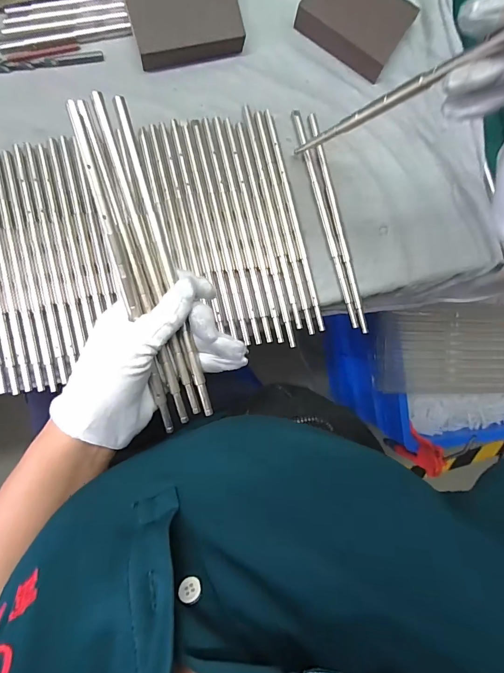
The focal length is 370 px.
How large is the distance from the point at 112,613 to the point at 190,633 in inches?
1.71

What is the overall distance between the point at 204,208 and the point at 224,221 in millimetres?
22

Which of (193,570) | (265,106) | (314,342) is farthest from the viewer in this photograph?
(314,342)

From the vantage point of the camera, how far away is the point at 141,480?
22.9 centimetres

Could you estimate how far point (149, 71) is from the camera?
337mm

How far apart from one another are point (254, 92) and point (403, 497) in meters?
0.359

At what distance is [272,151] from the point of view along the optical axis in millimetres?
341

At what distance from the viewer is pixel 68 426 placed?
0.223 metres

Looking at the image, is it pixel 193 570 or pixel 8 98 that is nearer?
pixel 193 570

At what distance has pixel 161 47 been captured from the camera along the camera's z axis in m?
0.316

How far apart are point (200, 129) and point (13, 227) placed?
0.188 meters

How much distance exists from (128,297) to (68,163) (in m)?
0.172

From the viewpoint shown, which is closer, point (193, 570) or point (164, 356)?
point (193, 570)

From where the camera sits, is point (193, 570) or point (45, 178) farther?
point (45, 178)

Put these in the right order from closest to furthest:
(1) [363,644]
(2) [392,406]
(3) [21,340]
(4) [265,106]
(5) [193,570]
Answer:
1. (1) [363,644]
2. (5) [193,570]
3. (3) [21,340]
4. (4) [265,106]
5. (2) [392,406]

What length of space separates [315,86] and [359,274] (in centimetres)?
18.6

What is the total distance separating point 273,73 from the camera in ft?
1.133

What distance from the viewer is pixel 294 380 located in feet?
3.525

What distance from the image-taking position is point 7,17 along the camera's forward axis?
1.060ft

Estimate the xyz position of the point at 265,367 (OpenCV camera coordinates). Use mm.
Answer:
(39, 89, 1081)

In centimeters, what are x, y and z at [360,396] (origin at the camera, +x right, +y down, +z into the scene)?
(25.9, 14.4, 88.0)

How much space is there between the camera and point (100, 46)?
1.090ft

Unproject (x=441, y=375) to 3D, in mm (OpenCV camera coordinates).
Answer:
(359, 74, 699)
